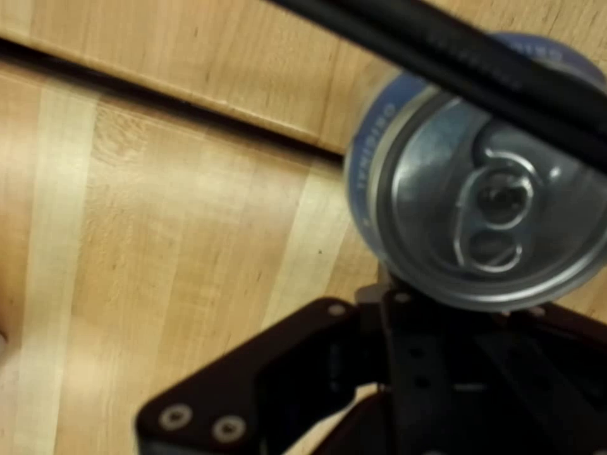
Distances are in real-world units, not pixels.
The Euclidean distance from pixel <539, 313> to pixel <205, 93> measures 16.8 cm.
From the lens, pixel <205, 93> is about 21.6 cm away.
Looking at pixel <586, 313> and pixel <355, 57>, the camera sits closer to pixel <355, 57>.
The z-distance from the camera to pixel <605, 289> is 23.0 cm.
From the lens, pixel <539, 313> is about 11.5 cm away.
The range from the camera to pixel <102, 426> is 29.7 cm.
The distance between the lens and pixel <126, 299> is 26.2 cm.
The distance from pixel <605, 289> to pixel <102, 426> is 30.2 cm.
